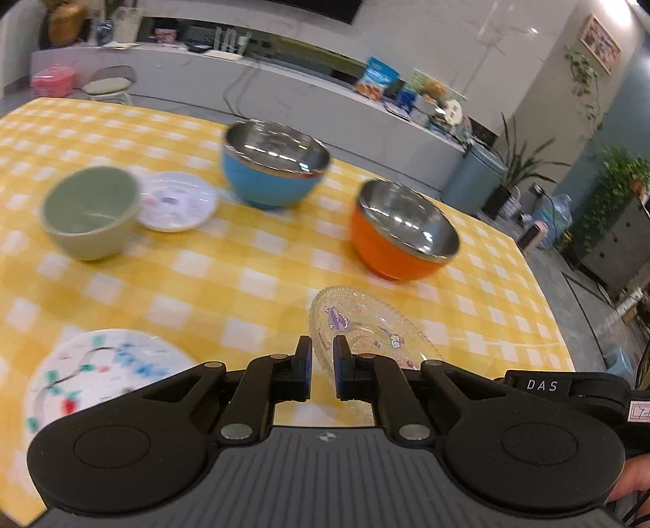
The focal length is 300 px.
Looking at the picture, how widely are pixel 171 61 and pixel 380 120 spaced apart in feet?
3.86

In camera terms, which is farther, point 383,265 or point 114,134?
point 114,134

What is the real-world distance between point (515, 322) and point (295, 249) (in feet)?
1.06

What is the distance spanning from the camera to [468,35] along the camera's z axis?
1160 mm

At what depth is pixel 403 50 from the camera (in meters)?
1.30

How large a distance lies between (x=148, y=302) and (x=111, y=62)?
1.89 m

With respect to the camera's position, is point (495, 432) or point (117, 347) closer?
point (495, 432)

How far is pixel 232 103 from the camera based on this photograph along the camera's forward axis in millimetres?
1365

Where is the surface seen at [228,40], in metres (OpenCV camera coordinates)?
(-0.541, -1.269, 1.252)

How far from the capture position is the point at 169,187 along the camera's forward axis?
29.1 cm

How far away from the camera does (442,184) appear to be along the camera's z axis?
5.323ft

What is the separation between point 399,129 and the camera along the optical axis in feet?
4.69

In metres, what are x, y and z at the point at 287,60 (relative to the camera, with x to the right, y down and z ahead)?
(-0.219, -1.180, 1.398)

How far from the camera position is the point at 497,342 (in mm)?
325

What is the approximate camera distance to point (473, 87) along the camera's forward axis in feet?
4.57

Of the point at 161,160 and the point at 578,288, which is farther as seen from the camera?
the point at 578,288

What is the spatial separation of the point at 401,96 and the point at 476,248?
1.42 metres

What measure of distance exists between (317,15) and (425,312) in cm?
166.9

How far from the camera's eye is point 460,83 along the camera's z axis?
1.39 metres

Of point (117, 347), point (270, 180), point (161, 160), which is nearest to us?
point (117, 347)

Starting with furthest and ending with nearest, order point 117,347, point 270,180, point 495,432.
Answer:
point 270,180 > point 117,347 > point 495,432

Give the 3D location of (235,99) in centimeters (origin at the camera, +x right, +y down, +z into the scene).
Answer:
(-47.5, -89.0, 135.0)

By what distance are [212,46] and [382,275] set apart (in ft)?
5.70
